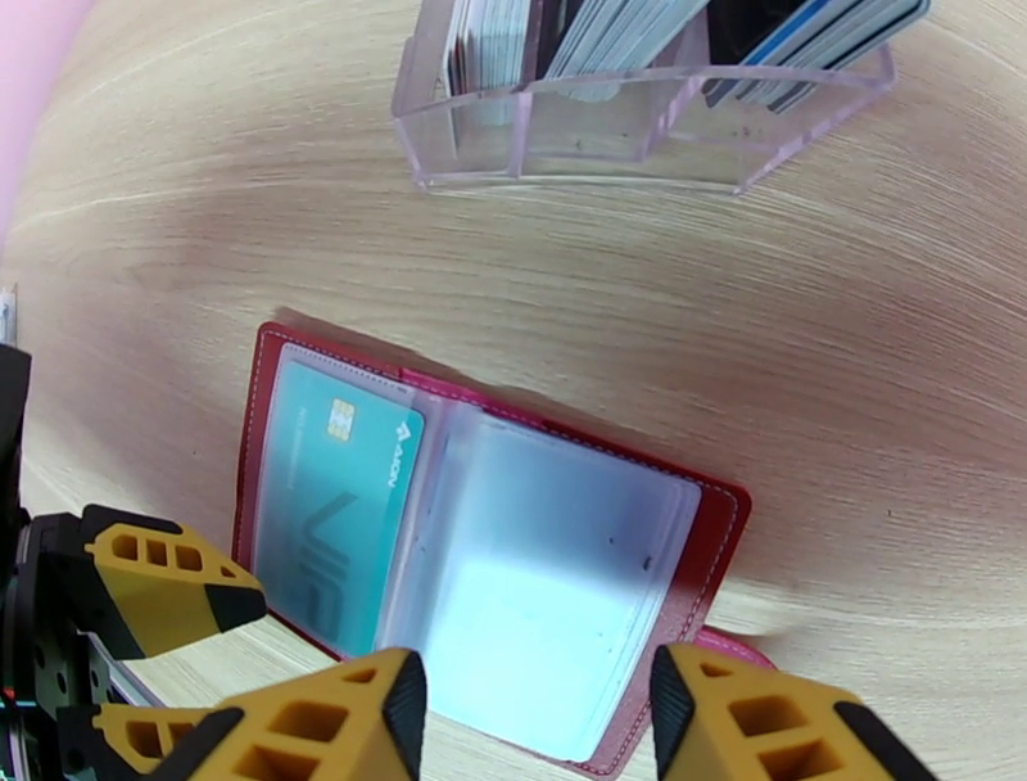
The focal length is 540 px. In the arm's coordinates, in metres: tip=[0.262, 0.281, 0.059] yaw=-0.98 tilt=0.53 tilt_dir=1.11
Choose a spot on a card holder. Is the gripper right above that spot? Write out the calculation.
Card holder: pixel (425, 517)
Going straight down, the gripper lands at: (588, 589)
Error right in the picture ≈ -0.045 m
Error up in the picture ≈ 0.017 m
Picture right, in the arm's axes = (cos(yaw), sin(yaw)) = (cos(-0.98), sin(-0.98)) = (0.557, -0.830)
Picture up, in the arm's axes = (-sin(yaw), cos(yaw)) = (0.830, 0.557)
Move = error right × picture right + error up × picture up = -0.045 × (0.557, -0.830) + 0.017 × (0.830, 0.557) = (-0.011, 0.047) m
Goal = tip + move = (0.262, 0.281) + (-0.011, 0.047) = (0.251, 0.328) m
Length of the move = √((-0.011)² + 0.047²) = 0.048 m
Lined up (within 0.02 m)? 0.048 ≥ 0.02, so no
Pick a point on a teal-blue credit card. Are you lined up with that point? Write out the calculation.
Teal-blue credit card: pixel (340, 446)
Going straight down, the gripper lands at: (588, 589)
Error right in the picture ≈ -0.073 m
Error up in the picture ≈ 0.036 m
Picture right, in the arm's axes = (cos(yaw), sin(yaw)) = (cos(-0.98), sin(-0.98)) = (0.557, -0.830)
Picture up, in the arm's axes = (-sin(yaw), cos(yaw)) = (0.830, 0.557)
Move = error right × picture right + error up × picture up = -0.073 × (0.557, -0.830) + 0.036 × (0.830, 0.557) = (-0.011, 0.081) m
Goal = tip + move = (0.262, 0.281) + (-0.011, 0.081) = (0.251, 0.362) m
Length of the move = √((-0.011)² + 0.081²) = 0.082 m
Lined up (within 0.02 m)? 0.082 ≥ 0.02, so no
